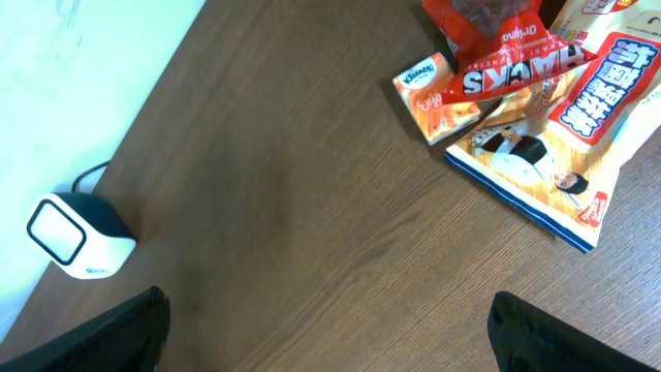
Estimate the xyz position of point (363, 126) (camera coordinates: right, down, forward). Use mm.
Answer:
(39, -65, 374)

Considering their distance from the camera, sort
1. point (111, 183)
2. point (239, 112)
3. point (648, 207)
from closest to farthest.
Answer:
1. point (648, 207)
2. point (239, 112)
3. point (111, 183)

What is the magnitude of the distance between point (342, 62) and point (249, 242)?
24.8 cm

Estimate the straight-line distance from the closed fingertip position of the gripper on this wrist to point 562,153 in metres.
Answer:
0.255

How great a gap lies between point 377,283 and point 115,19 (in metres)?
0.453

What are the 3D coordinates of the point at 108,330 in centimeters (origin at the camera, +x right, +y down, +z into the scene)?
(-4.6, 3.0, 7.0)

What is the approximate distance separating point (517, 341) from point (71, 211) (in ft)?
1.817

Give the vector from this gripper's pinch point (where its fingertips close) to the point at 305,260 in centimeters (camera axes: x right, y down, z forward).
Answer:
(-2.6, 5.4, 30.0)

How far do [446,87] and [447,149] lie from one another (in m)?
0.057

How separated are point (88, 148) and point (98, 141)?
0.71 inches

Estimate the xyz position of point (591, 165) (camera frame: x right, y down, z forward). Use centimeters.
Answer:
(20.1, -1.5, 25.3)

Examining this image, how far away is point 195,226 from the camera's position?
0.467 meters

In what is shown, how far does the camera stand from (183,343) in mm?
466

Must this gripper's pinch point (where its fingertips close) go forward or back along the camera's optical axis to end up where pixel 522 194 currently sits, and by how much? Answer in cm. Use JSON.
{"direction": "forward", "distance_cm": 18.1}

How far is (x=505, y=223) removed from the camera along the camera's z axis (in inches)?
12.31

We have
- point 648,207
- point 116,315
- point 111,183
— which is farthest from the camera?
point 111,183

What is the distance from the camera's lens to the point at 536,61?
0.841ft

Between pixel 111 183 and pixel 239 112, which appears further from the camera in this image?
pixel 111 183

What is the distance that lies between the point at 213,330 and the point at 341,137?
1.001 feet

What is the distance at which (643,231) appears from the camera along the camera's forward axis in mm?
273

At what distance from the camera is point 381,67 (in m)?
0.369

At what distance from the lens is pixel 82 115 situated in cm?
47.1

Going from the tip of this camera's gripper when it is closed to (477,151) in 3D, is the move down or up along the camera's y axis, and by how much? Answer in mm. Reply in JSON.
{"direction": "up", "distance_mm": 65}

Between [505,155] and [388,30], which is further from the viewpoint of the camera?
[388,30]

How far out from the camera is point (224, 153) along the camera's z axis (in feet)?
1.484

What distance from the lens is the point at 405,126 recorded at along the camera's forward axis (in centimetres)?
35.5
